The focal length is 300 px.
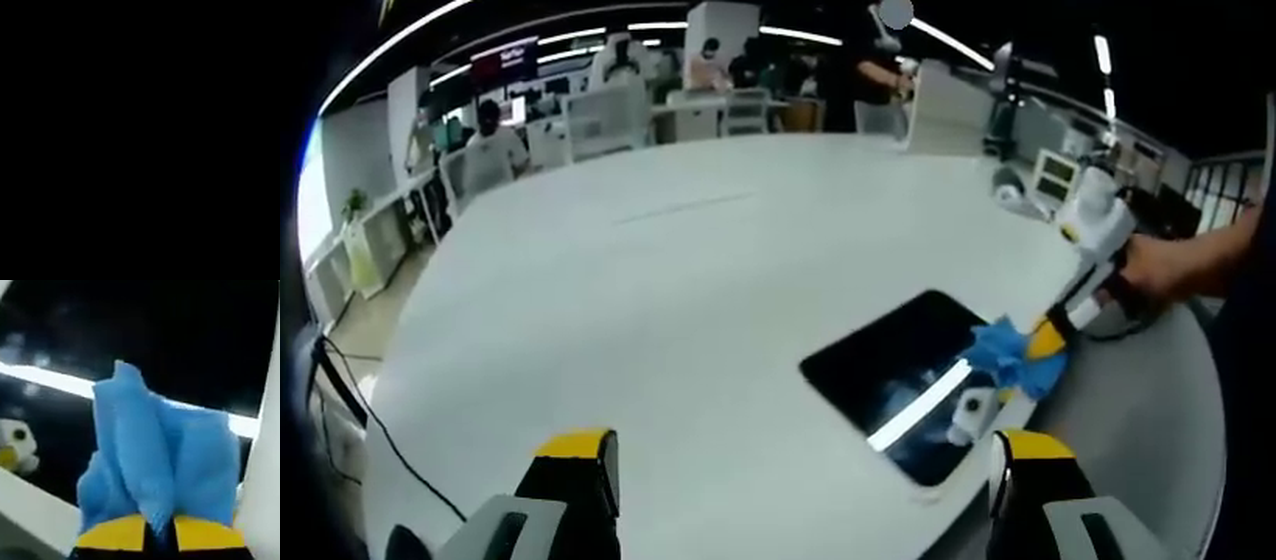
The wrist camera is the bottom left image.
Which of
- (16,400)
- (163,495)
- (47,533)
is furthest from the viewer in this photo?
(16,400)

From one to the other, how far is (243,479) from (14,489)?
135 millimetres

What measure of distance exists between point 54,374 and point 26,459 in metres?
0.06

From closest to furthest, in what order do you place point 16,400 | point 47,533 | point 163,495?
point 163,495 < point 47,533 < point 16,400

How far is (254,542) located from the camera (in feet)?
0.40

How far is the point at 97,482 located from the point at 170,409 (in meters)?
0.04

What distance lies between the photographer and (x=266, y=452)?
0.430ft

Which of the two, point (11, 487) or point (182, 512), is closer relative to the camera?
point (182, 512)

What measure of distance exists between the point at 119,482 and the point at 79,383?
76 mm

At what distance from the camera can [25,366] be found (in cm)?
19.8

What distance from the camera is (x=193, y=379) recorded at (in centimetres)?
15.0

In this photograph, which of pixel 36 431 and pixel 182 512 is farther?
pixel 36 431

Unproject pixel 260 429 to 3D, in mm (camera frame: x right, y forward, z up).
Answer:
(57, 134, -5)

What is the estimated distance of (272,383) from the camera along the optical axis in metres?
0.14

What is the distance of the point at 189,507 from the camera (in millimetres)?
113

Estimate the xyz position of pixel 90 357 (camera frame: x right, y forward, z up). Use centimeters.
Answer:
(-3.0, 17.8, 3.7)

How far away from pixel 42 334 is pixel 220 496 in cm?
16.1

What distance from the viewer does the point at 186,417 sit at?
0.405 feet

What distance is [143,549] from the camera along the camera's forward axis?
0.09 meters

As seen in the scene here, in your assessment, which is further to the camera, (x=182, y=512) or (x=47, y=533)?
(x=47, y=533)

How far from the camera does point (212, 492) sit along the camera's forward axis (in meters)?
0.12

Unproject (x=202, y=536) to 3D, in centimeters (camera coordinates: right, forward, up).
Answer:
(2.0, 9.4, -3.9)

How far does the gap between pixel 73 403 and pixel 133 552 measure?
0.355 ft
